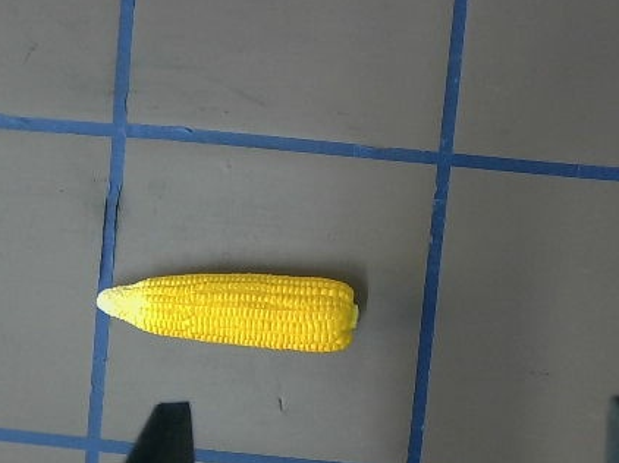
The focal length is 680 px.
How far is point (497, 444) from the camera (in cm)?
50.6
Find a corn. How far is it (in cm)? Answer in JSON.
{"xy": [280, 312], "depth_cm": 45.7}
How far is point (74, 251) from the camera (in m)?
0.505
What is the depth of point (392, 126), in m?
0.497
